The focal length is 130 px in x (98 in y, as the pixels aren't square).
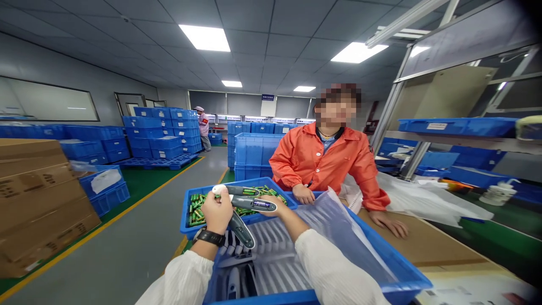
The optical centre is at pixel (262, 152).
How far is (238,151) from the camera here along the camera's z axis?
3.217ft

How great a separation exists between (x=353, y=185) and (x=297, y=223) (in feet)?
2.373

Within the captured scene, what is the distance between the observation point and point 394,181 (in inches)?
38.90

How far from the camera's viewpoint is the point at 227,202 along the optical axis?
35.7 centimetres

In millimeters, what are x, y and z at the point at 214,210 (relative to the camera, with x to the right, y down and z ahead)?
(-122, 195, 334)

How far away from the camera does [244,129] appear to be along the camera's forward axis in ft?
7.124

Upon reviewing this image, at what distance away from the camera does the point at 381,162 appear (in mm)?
1158

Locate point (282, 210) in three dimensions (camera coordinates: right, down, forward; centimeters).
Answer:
(5.5, 21.9, 37.5)

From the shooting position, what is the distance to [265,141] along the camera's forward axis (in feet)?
3.089

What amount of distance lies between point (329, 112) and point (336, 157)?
288 millimetres

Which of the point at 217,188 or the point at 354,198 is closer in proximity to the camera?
the point at 217,188

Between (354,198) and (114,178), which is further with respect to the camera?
(114,178)

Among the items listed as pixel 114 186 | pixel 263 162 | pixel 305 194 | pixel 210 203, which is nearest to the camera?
pixel 210 203

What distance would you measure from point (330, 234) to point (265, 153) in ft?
2.225

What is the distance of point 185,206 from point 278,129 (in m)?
1.976

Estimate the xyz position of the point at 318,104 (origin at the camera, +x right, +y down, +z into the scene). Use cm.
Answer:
(27.0, -30.9, 63.9)

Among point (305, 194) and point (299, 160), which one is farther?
point (299, 160)

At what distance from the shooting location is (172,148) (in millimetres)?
3048

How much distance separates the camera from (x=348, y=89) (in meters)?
0.546

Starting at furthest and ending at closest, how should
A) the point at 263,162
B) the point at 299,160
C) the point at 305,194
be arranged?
the point at 263,162, the point at 299,160, the point at 305,194

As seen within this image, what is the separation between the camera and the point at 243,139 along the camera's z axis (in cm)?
93.8

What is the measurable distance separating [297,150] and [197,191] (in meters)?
0.538

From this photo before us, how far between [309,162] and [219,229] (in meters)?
0.523
